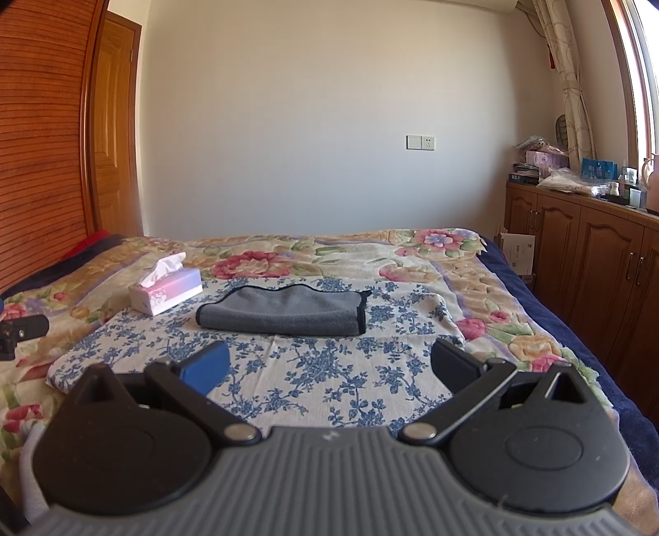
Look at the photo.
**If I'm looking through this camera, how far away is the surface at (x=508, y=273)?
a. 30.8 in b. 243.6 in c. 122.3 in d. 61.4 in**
a

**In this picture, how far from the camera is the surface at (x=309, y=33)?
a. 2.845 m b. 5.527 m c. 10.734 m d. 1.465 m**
d

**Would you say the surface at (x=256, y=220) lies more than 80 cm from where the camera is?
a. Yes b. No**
a

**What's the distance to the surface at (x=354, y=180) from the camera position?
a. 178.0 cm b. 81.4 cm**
a

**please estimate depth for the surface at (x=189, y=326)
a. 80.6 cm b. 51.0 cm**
b

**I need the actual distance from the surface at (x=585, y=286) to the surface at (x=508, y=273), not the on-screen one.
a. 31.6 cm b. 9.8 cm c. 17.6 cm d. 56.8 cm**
d

